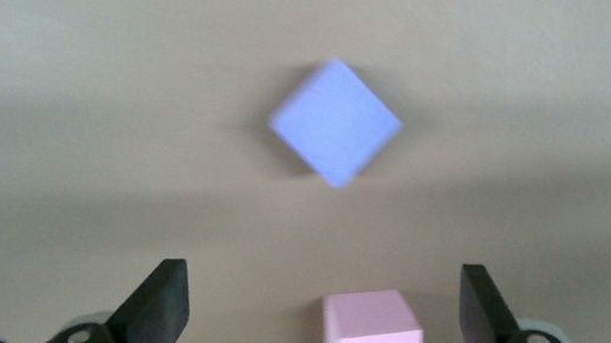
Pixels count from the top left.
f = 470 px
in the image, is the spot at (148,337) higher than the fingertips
No.
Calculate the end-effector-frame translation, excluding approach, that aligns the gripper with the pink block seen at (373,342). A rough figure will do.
2 cm right and 11 cm down in the end effector's frame.
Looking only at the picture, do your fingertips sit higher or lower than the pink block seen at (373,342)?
The fingertips are higher in the picture.
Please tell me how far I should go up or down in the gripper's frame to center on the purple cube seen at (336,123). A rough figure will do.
Approximately 4 cm up.
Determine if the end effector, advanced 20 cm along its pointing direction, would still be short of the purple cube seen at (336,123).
no
